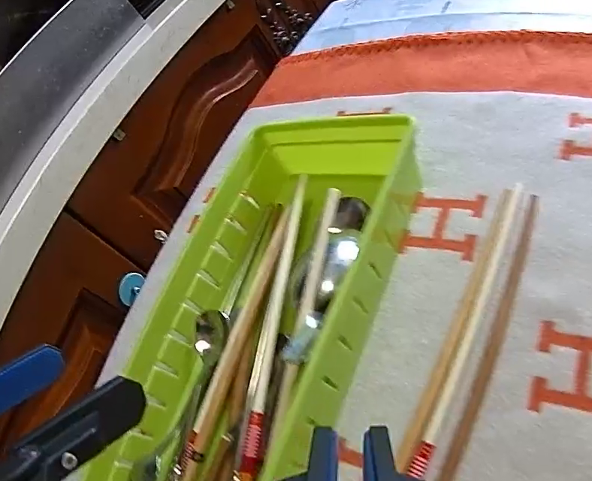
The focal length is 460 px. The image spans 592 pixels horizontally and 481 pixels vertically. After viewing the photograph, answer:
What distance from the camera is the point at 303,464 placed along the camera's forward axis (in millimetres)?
191

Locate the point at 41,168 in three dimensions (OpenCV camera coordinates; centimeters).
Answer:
(-23.0, -7.3, 37.0)

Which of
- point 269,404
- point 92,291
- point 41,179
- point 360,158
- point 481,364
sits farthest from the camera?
point 92,291

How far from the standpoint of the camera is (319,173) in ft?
1.040

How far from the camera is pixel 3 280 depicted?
33.4 centimetres

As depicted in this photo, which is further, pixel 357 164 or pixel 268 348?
pixel 357 164

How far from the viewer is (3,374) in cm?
16.9

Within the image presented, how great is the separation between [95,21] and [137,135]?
149 mm

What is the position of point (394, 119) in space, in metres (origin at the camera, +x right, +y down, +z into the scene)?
(0.054, -0.070, 0.249)

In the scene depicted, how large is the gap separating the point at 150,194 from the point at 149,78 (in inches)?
5.01

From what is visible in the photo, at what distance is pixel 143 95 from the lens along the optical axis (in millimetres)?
456

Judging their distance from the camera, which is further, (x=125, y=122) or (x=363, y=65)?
(x=125, y=122)

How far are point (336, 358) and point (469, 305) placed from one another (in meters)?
0.070

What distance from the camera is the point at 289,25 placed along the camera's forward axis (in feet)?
2.086

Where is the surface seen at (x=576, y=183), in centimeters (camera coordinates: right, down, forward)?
(15.4, -3.8, 22.2)

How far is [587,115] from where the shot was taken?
0.798ft

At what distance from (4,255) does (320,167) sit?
0.270 meters

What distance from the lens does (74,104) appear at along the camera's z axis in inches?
17.07

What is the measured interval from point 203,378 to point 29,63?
1.198 ft

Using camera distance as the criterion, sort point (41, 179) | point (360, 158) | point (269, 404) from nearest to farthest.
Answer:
point (269, 404) → point (360, 158) → point (41, 179)

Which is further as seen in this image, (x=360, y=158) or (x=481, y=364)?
(x=360, y=158)

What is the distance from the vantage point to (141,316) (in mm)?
330

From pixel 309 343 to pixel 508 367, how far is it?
9.2 cm
